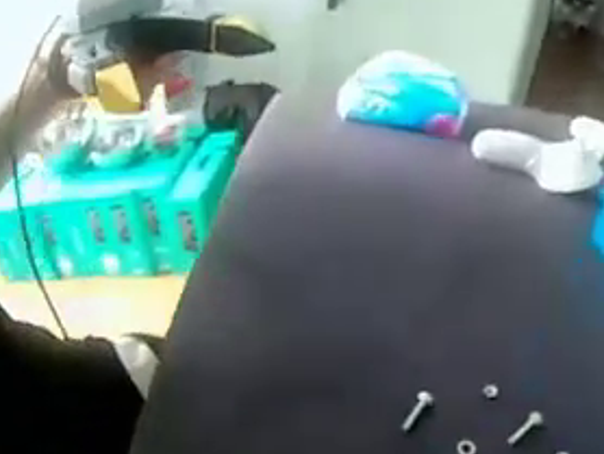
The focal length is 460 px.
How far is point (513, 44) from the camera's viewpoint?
1.451 metres

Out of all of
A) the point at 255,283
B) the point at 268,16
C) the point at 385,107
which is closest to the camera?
the point at 255,283

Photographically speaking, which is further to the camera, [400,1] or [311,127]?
[400,1]

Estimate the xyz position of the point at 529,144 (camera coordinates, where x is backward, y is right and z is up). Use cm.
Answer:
(-42.7, 22.2, 9.4)

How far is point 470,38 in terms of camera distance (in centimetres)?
149.5

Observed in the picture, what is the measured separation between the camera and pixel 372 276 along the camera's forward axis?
0.316 metres

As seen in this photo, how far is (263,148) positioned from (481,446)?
0.366 metres

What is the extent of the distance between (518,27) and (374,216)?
1.423 meters

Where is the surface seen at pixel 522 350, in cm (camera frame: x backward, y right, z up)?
(-25.5, 13.6, -7.5)

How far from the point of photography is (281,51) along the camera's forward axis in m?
1.709

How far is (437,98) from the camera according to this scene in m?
0.482

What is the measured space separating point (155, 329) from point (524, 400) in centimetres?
123.1

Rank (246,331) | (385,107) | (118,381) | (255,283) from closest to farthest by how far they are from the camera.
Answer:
(246,331), (255,283), (118,381), (385,107)

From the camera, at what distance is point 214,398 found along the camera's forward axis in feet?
0.800

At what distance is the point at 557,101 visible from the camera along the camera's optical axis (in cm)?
152.0

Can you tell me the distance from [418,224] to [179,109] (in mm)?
1390

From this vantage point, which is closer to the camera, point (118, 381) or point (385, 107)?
point (118, 381)

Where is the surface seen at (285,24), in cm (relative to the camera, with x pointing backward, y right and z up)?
(-164.5, -10.6, 76.9)

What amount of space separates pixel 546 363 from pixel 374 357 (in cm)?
10.8

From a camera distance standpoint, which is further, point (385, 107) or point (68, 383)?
point (385, 107)

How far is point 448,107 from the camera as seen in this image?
1.567ft

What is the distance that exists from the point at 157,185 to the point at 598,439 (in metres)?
1.247

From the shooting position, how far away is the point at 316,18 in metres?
1.605
